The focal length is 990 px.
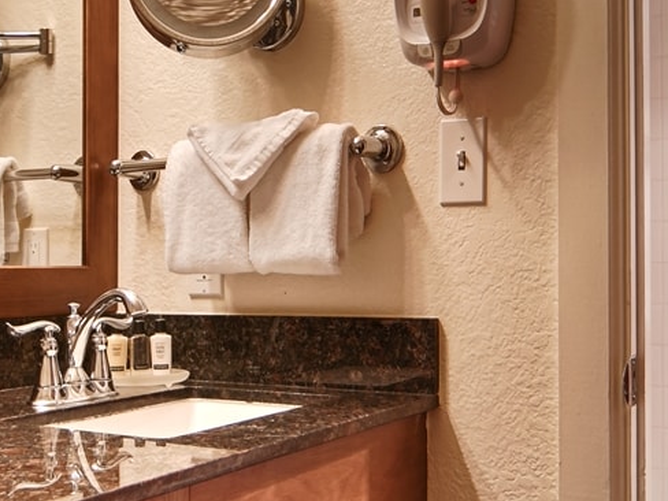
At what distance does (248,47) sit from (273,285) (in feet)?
1.29

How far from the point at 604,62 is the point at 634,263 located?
0.27m

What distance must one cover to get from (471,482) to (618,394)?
0.24 metres

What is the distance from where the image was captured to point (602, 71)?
142 centimetres

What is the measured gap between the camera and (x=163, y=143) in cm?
174

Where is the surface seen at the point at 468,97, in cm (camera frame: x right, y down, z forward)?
(18, -22, 150)

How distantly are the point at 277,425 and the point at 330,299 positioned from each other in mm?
395

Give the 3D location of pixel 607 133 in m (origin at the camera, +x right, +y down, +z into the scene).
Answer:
(0.35, -0.16, 1.42)

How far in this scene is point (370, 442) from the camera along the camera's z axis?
136 cm

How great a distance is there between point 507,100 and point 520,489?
55cm

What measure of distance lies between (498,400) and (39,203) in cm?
80

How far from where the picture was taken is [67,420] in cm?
129

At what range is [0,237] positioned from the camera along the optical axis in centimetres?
156

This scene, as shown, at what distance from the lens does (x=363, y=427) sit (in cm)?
131

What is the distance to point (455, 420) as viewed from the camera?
4.97 ft

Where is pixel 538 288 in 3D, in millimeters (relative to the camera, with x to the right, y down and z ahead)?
(268, 51, 1454)

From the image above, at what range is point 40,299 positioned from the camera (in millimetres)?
1604

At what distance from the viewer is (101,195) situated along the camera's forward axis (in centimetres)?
175
